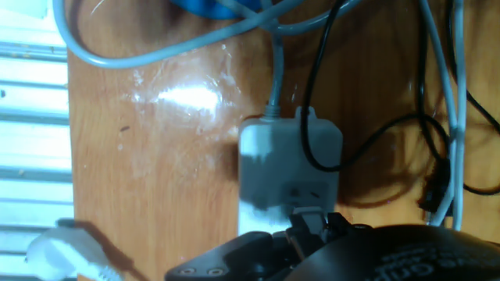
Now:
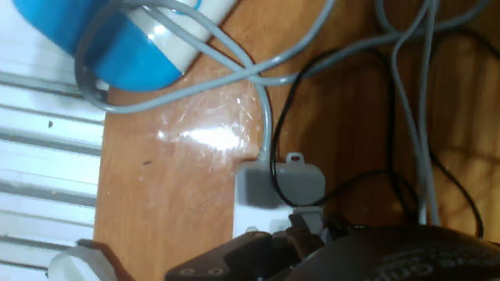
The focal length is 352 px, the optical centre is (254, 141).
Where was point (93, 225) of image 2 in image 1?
[72, 203]
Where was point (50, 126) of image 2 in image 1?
[3, 95]
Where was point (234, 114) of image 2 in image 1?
[221, 64]
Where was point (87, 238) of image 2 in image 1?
[67, 217]
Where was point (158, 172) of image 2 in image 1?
[140, 138]
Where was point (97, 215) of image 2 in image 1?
[75, 191]
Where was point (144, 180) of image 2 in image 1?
[124, 148]
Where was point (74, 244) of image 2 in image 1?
[54, 225]
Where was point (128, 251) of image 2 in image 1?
[116, 226]
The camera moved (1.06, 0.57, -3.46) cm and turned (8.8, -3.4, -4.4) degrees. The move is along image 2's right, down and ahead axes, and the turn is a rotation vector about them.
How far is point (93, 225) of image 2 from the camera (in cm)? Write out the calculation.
In image 1: (72, 203)
Lens distortion: small
With the camera's turn undone = (72, 203) rotated by (-8.8, 3.4, 4.4) degrees = (85, 244)
Shift in y = 244 - 225 = 19 px
Pixels from centre = 244 - 141 = 103 px
Depth = (focal length · move down - pixels from centre · move ahead) / shift = (352 · 0.57 - 103 · (-3.46)) / 19 = (200.64 - (-356.38)) / 19 = 557.02 / 19 = 29.3 cm
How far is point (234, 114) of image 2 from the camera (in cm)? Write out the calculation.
In image 1: (221, 64)
Lens distortion: small
With the camera's turn undone = (221, 64) rotated by (-8.8, 3.4, 4.4) degrees = (246, 118)
Shift in x = 246 - 234 = 12 px
Pixels from centre = 246 - 254 = -8 px
Depth = (focal length · move right - pixels from centre · move ahead) / shift = (352 · 1.06 - (-8) · (-3.46)) / 12 = (373.12 - 27.68) / 12 = 345.44 / 12 = 28.8 cm
